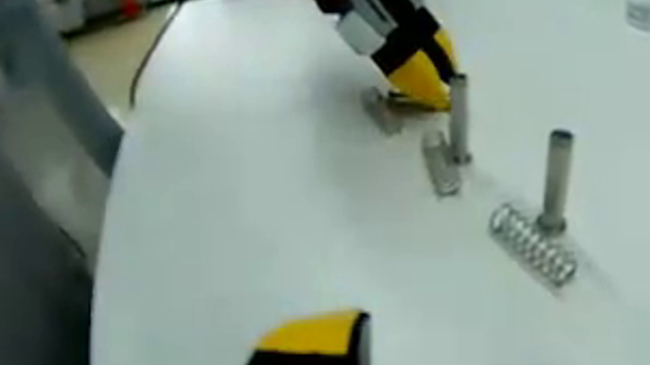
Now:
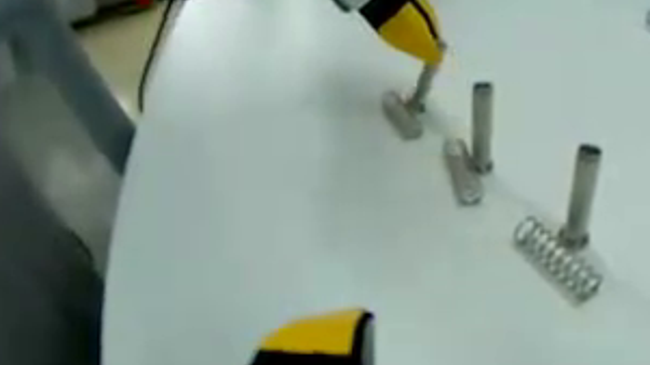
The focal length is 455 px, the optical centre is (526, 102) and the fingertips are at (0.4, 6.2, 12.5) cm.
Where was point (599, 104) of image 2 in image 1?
[581, 97]
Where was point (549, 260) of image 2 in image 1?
[525, 247]
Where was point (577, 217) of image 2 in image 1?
[553, 203]
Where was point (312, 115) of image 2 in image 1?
[297, 113]
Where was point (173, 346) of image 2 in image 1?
[166, 340]
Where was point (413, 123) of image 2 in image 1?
[394, 118]
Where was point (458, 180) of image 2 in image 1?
[436, 171]
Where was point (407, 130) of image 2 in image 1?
[387, 125]
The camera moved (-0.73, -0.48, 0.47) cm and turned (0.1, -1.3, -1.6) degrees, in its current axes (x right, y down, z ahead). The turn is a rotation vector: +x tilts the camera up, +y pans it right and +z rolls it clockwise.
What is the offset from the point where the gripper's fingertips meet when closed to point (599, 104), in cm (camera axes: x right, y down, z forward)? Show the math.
In image 1: (581, 97)
Lens distortion: small
With the camera's turn undone = (581, 97) rotated by (-0.1, 1.3, 1.6) degrees = (592, 99)
Shift in x = 592 - 599 = -7 px, too small to triangulate
Depth ≈ 37.7 cm
Right of the camera = (x - centre x) × depth / focal length = (599 - 526) × 37.7 / 455 = 6.0 cm
Down from the camera = (y - centre y) × depth / focal length = (104 - 102) × 37.7 / 455 = 0.2 cm
From the fingertips = (right, down, depth) - fingertips = (6.0, 0.2, 37.7) - (0.4, 6.2, 12.5) = (5.6, -6.0, 25.2) cm
Between the fingers? no
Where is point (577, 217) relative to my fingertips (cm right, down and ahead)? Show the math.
In image 1: (553, 203)
Lens distortion: too large to triangulate
Depth ≈ 22.1 cm
Right of the camera = (x - centre x) × depth / focal length = (577 - 526) × 22.1 / 455 = 2.5 cm
Down from the camera = (y - centre y) × depth / focal length = (217 - 102) × 22.1 / 455 = 5.6 cm
From the fingertips = (right, down, depth) - fingertips = (2.5, 5.6, 22.1) - (0.4, 6.2, 12.5) = (2.1, -0.6, 9.6) cm
Between the fingers? no
